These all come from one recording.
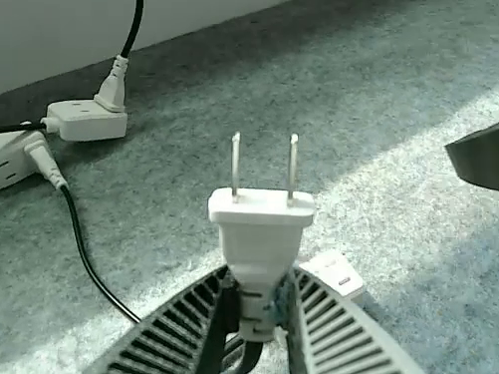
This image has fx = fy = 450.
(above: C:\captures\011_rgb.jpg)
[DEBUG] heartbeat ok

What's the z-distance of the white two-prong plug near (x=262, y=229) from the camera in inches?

4.3 inches

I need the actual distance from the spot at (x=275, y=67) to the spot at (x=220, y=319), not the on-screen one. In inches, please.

13.7 inches

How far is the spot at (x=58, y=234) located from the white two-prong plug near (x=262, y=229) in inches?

8.3 inches

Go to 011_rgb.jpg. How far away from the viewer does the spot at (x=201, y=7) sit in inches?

18.9 inches

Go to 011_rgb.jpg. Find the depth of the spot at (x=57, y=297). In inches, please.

9.6 inches

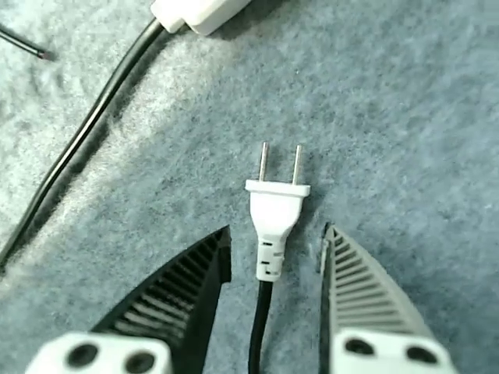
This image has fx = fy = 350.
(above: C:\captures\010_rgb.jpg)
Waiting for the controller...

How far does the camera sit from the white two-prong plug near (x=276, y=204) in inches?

5.3 inches

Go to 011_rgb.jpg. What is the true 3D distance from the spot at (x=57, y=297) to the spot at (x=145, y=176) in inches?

4.1 inches

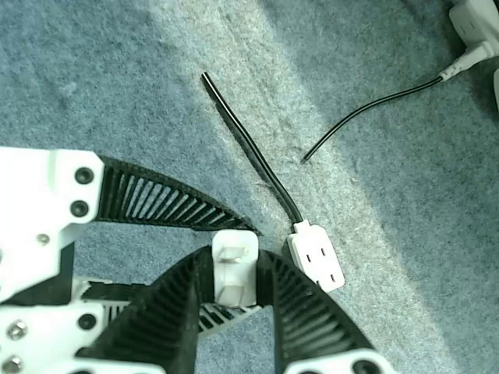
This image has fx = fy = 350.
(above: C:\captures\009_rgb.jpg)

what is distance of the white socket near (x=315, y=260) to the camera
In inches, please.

10.3 inches

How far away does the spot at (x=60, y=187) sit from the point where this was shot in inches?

4.0 inches

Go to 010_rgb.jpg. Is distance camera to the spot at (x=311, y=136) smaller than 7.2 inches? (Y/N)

Y

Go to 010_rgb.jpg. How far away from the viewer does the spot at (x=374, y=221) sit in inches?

5.6 inches

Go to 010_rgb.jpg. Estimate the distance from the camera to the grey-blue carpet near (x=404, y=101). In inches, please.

5.4 inches

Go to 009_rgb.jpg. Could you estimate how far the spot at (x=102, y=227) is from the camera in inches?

9.9 inches

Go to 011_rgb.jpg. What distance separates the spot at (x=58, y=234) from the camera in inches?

11.0 inches

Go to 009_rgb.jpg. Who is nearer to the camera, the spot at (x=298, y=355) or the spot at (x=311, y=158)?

the spot at (x=298, y=355)

